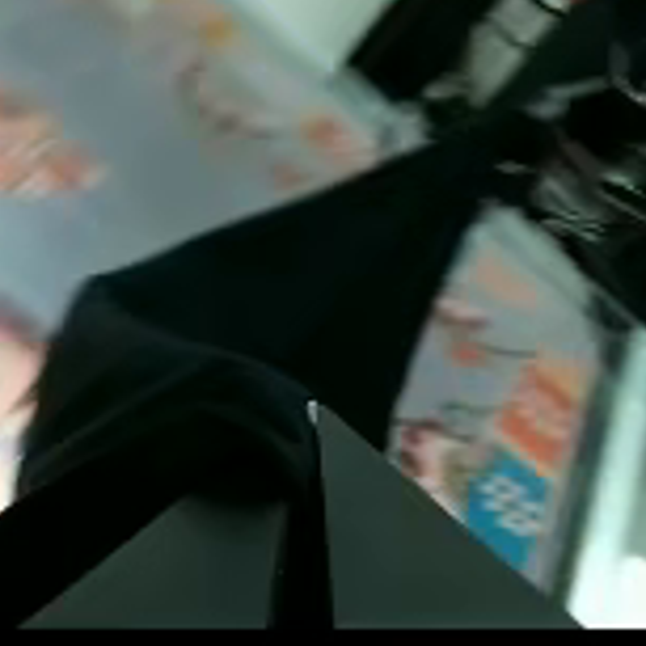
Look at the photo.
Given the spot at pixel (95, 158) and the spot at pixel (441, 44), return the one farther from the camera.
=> The spot at pixel (441, 44)
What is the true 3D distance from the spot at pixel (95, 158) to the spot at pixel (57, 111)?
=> 6.3 centimetres
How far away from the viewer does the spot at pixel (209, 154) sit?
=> 104.4 centimetres
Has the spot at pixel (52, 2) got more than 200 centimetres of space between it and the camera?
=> Nope
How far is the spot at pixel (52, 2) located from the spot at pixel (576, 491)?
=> 74.6 centimetres
